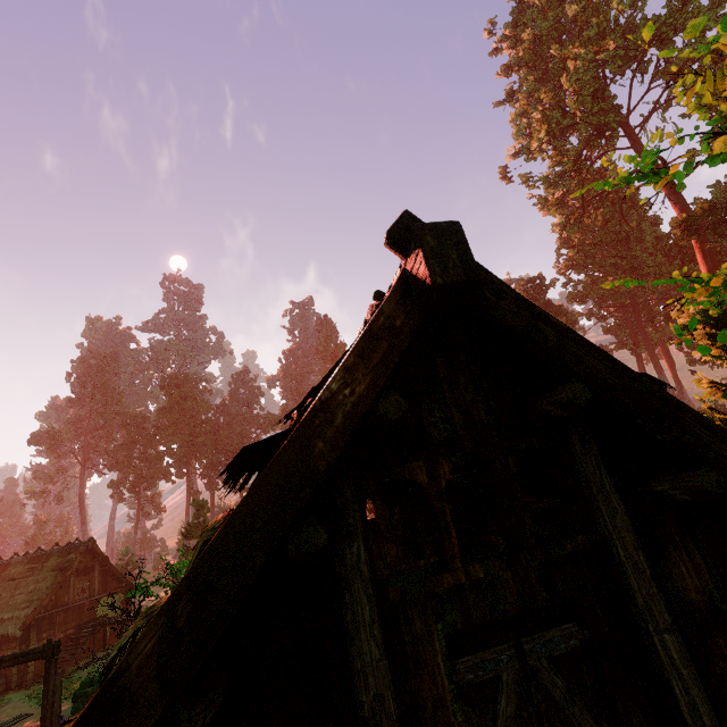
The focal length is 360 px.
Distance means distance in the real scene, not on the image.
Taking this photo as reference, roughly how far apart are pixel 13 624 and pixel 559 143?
53.6 m

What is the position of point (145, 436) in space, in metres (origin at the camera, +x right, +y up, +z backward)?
(-33.72, -11.36, -56.34)

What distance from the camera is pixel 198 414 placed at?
59.2 metres

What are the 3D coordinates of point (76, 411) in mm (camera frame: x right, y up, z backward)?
(-57454, -9670, -72812)

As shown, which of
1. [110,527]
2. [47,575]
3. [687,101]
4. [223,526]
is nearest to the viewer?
[223,526]

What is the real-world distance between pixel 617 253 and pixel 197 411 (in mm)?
60868

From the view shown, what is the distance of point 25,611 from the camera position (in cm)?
2395

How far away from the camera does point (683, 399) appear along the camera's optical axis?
44.5 metres

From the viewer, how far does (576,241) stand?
4491 cm

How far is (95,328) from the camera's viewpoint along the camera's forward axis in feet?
257

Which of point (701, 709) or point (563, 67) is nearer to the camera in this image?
point (701, 709)

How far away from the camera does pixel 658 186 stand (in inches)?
142

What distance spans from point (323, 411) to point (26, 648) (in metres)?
34.5

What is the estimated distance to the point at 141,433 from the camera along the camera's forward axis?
5575cm

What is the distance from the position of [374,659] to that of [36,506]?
104 meters

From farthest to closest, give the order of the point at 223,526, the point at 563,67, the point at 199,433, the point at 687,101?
the point at 199,433, the point at 563,67, the point at 687,101, the point at 223,526

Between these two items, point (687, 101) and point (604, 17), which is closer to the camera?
point (687, 101)

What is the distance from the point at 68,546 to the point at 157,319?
195 ft

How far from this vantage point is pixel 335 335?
6494 centimetres

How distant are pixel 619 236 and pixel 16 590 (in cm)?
6283

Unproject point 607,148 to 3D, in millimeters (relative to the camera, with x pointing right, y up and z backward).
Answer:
(25137, 22207, -37500)

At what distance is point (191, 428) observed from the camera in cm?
5647

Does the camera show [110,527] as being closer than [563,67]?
No
